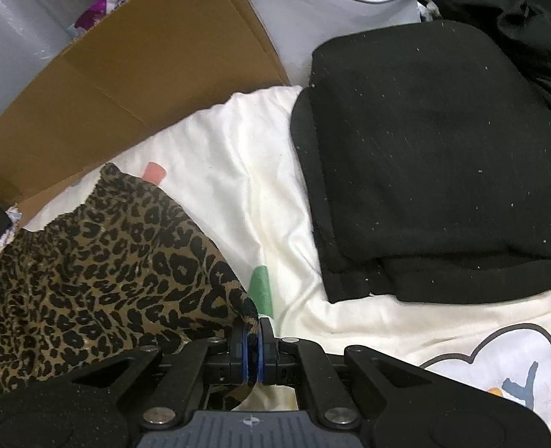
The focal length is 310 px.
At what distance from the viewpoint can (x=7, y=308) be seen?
343mm

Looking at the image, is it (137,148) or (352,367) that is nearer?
(352,367)

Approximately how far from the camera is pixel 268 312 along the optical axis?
202 millimetres

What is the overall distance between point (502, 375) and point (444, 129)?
17.7 cm

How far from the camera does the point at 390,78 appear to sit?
9.47 inches

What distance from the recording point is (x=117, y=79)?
0.34 m

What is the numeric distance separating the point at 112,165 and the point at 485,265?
1.395 feet

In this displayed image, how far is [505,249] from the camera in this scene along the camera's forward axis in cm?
15.5

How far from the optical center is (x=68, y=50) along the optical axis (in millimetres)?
274

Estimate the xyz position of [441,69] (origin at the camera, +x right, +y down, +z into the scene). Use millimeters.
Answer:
(152, -143, 225)

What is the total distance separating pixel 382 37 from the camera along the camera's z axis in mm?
267

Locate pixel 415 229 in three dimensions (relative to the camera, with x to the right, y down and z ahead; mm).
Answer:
(89, 2, 183)

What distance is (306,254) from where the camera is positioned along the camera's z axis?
231 millimetres

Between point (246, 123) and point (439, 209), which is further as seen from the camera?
point (246, 123)

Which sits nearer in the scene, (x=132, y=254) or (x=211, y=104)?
(x=132, y=254)

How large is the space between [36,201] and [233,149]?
22.85 inches

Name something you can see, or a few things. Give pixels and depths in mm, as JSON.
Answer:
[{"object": "cream printed bedsheet", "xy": [239, 145], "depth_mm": 302}, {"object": "folded black garment", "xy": [434, 157], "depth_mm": 199}]

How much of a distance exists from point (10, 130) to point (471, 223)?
26.72 inches
